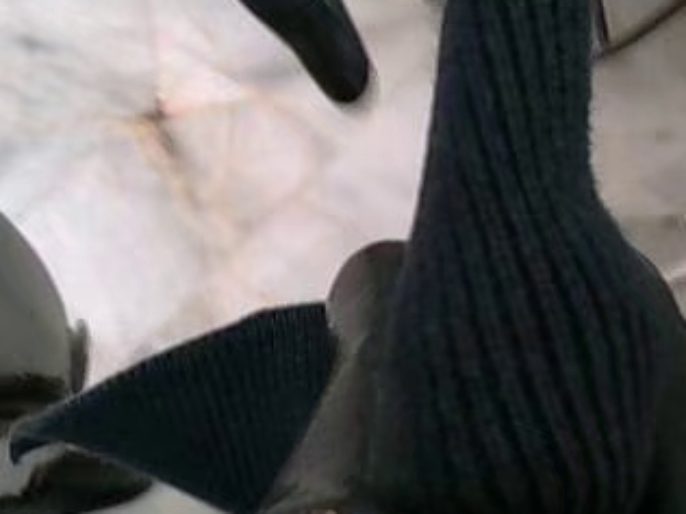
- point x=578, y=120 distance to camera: 5.9 centimetres
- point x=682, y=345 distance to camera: 6.3 centimetres
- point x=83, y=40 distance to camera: 108.8 centimetres
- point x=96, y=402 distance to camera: 12.6 centimetres
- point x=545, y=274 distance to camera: 5.6 centimetres
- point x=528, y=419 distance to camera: 5.5 centimetres
